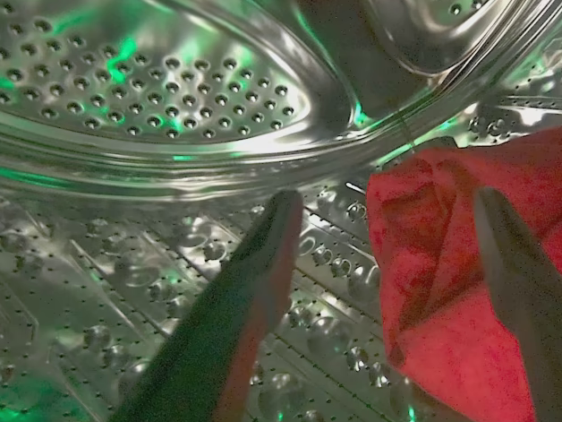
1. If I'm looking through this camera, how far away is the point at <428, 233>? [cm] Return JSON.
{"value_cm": 20.4}
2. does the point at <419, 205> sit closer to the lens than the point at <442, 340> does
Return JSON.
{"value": false}
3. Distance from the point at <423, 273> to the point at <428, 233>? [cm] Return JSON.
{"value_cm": 2.1}
